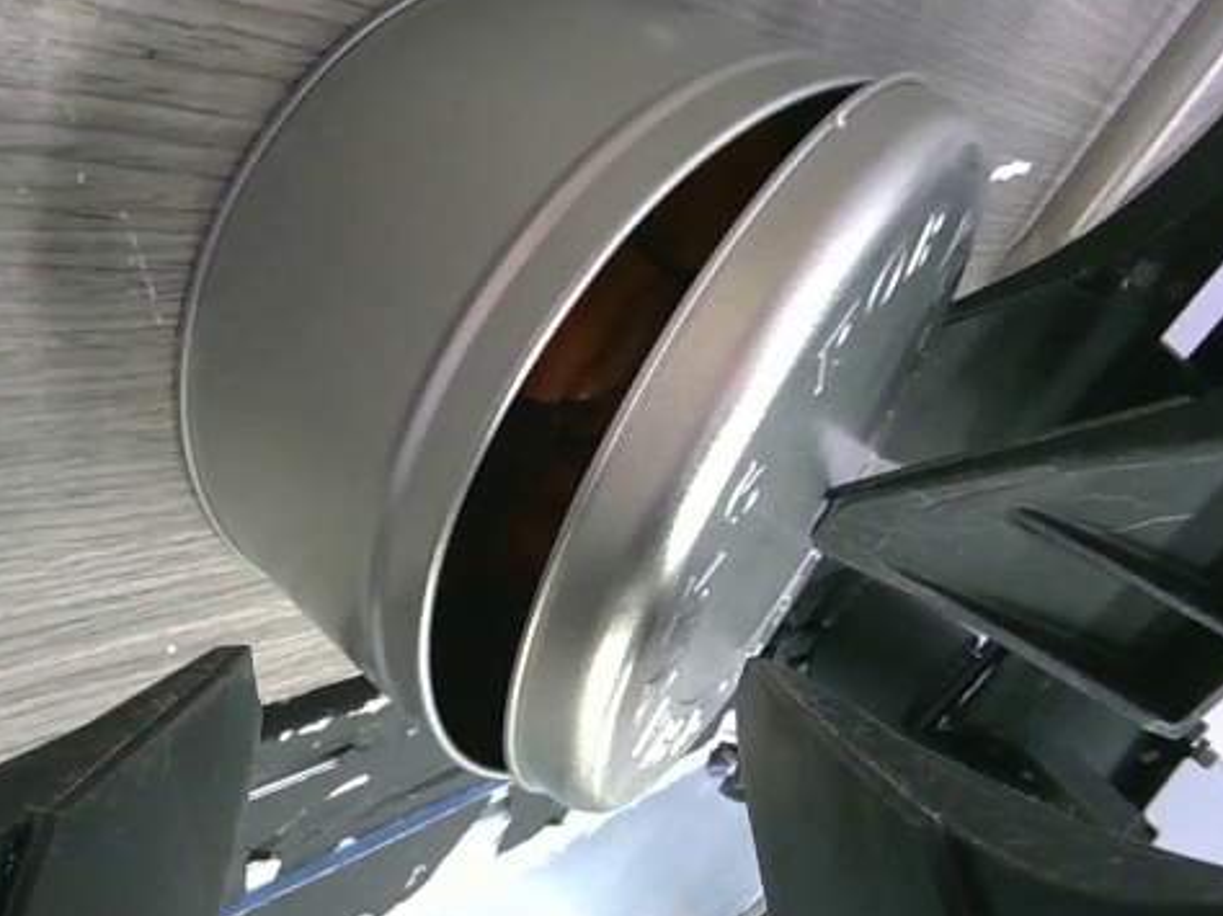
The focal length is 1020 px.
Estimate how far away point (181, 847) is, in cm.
11.4
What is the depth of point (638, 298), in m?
0.125
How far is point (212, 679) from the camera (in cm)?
12.8
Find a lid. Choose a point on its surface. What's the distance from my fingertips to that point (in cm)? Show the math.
Where the fingertips would meet: pixel (493, 674), depth ≈ 14.9 cm
Lid: pixel (757, 401), depth ≈ 12.8 cm
Ahead = object depth - fingertip depth = 12.8 - 14.9 = -2.1 cm
Right of the fingertips ≈ 3.4 cm
Down from the fingertips ≈ -3.7 cm
Total distance = √(ahead² + right² + down²) = √((-2.1)² + 3.4² + (-3.7)²) = 5.4 cm
